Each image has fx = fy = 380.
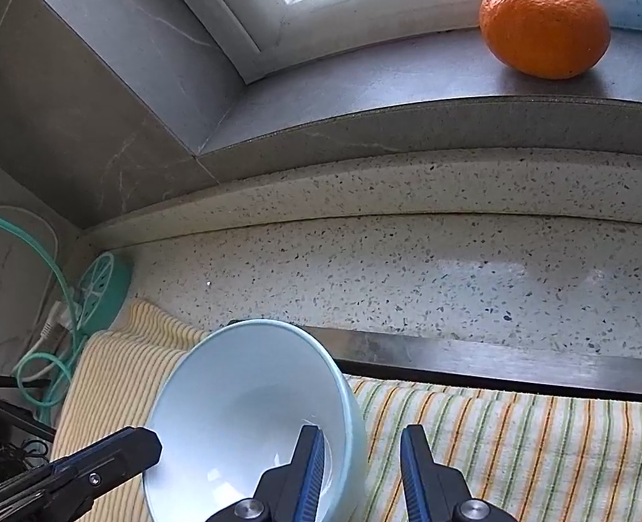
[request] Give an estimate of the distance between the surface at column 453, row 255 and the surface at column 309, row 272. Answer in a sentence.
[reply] The distance is about 108 millimeters.
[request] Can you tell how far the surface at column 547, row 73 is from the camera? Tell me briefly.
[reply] Looks like 164 millimeters.
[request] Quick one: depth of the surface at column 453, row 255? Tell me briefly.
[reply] Looks like 237 millimeters.
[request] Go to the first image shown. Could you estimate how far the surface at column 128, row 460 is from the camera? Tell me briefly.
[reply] Roughly 135 millimeters.
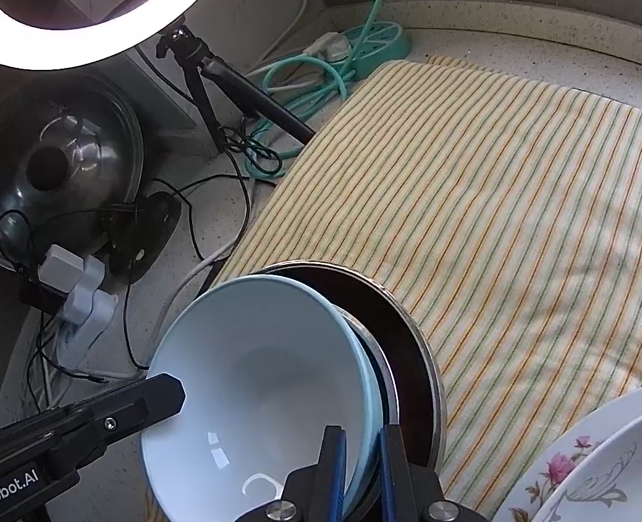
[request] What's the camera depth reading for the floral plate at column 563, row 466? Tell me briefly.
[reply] 118 millimeters or so.
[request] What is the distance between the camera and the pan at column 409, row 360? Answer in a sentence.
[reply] The depth is 132 millimeters.
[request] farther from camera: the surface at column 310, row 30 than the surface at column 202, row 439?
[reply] yep
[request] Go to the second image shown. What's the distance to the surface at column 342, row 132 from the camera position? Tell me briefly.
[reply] 327 millimeters from the camera.
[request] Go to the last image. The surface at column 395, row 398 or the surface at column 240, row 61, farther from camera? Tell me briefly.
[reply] The surface at column 240, row 61.
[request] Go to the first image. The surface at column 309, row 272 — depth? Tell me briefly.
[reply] About 290 millimeters from the camera.
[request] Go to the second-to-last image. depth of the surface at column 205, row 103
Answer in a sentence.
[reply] I'd say 320 millimeters.
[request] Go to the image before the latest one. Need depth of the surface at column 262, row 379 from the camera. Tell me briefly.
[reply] About 167 millimeters.
